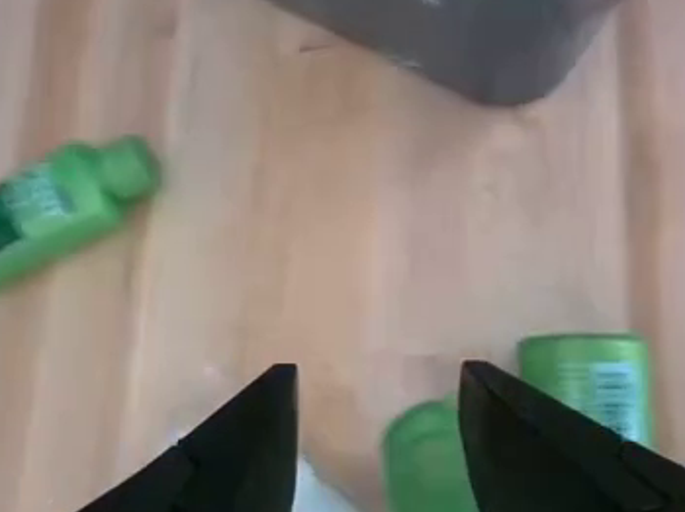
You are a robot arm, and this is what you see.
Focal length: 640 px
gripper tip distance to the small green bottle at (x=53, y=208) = 18.1 centimeters.
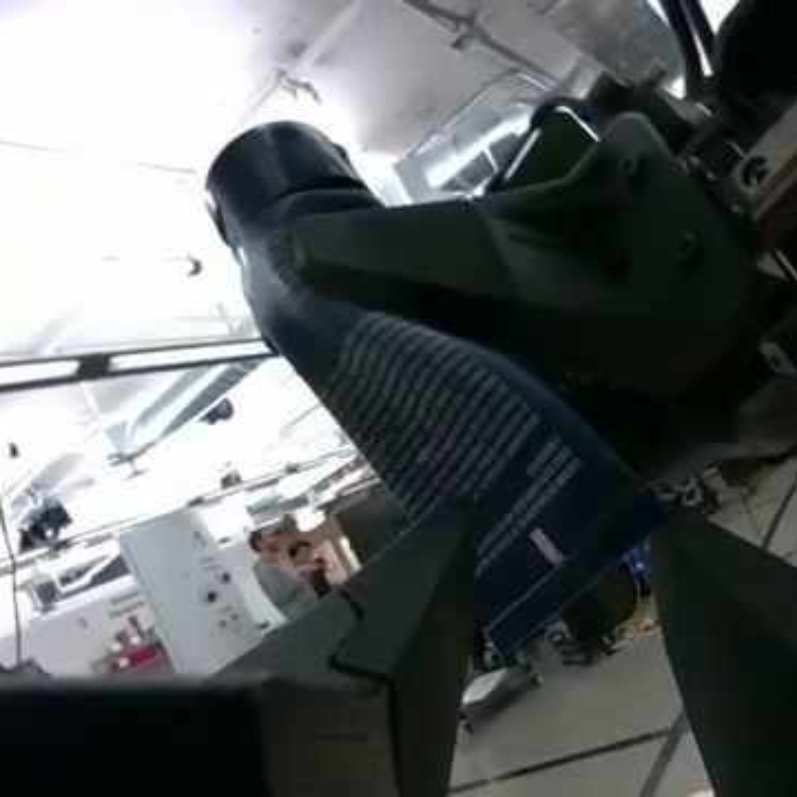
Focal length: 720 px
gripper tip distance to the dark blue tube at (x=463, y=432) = 2.4 centimeters.
